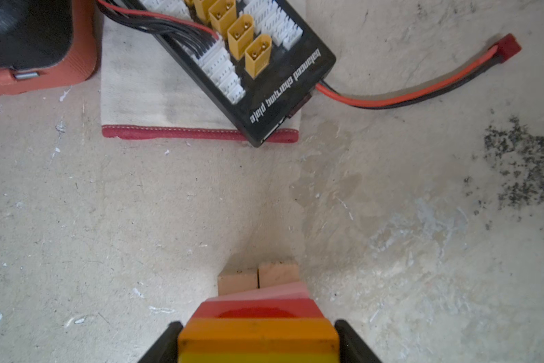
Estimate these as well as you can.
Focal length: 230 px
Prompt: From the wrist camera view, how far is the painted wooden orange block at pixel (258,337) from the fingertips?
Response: 1.6cm

